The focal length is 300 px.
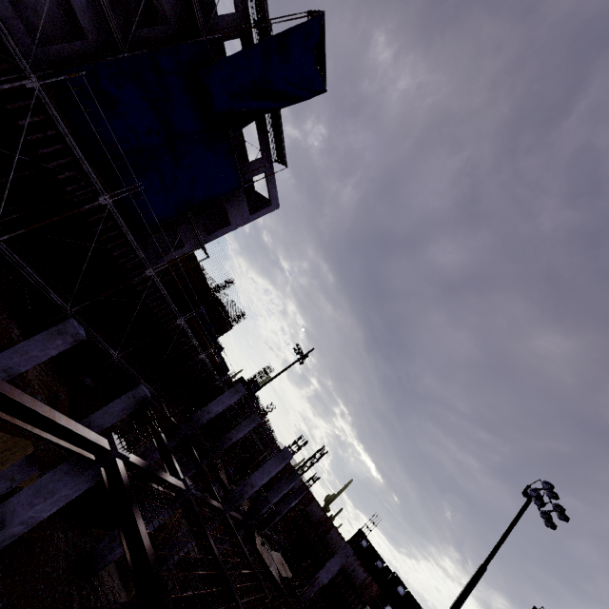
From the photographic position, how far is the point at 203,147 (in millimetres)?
18219

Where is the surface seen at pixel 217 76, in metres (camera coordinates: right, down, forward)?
(-4.63, -12.13, 16.20)

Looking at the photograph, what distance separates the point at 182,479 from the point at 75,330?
21.7ft

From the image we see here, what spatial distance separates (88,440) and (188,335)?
14870 mm

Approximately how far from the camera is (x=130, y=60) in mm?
14062

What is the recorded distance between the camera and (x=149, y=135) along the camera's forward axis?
16.2m

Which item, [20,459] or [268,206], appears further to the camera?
[268,206]

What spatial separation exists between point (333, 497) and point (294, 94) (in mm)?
57015

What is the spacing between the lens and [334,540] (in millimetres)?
39281

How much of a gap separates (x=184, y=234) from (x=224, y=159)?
635cm

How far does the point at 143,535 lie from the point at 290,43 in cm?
2320

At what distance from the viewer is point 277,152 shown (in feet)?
75.1

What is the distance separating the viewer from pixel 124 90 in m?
14.5

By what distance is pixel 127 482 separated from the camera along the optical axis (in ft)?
23.9

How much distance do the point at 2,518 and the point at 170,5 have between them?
2134 cm

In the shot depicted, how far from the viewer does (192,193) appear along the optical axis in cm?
1941

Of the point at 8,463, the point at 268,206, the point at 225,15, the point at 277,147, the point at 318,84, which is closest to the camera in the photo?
the point at 8,463

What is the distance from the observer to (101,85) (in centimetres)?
1392

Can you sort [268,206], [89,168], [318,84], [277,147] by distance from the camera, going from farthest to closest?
[268,206]
[277,147]
[318,84]
[89,168]

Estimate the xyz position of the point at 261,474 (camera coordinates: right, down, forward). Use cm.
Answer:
(-226, 887, 1590)

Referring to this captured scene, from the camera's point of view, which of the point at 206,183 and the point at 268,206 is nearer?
the point at 206,183

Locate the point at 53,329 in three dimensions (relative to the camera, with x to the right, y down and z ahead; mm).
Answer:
(-8408, 846, 10211)

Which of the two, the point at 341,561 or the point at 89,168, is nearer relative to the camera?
the point at 89,168
